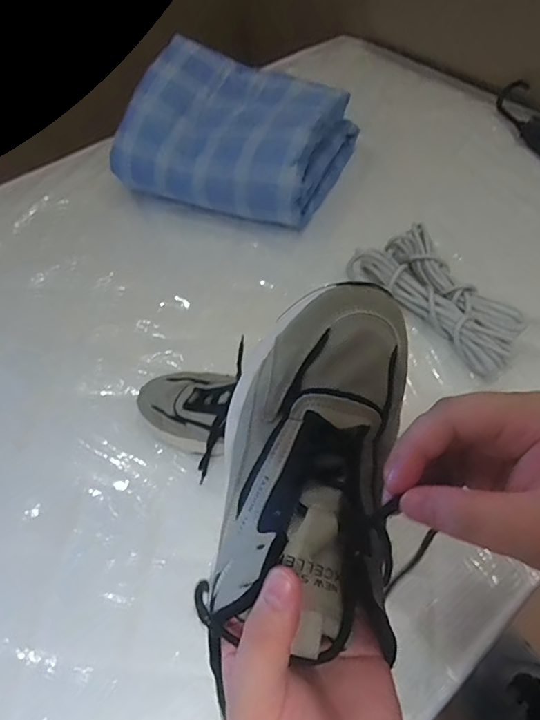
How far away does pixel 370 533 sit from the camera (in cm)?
26.0

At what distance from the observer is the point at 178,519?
568mm

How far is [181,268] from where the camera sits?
2.686 feet

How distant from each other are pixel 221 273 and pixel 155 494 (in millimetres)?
390

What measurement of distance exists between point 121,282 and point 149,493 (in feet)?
1.231

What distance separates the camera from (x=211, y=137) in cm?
80.9

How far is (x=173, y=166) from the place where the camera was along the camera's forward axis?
31.78 inches

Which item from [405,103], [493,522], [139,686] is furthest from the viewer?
[405,103]

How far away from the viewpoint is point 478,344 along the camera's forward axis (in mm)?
645

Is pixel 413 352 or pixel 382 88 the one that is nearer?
pixel 413 352

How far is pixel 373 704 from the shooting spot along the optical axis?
0.224 meters

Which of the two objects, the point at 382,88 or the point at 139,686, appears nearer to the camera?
the point at 139,686

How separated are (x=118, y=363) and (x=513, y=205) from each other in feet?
2.440

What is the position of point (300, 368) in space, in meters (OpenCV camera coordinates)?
(0.017, 0.005, 0.276)

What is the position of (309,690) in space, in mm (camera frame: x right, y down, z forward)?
(18, 148, 214)

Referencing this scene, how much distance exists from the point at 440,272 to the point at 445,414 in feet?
1.829

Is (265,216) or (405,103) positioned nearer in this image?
(265,216)

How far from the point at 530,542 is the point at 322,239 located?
675 mm

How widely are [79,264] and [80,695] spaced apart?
61.0cm

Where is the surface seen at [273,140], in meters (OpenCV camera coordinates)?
(0.005, -0.348, 0.759)

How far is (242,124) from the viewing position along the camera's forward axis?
0.805 meters

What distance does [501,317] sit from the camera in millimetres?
669

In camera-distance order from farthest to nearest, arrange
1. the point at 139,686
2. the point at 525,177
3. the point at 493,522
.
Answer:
1. the point at 525,177
2. the point at 139,686
3. the point at 493,522
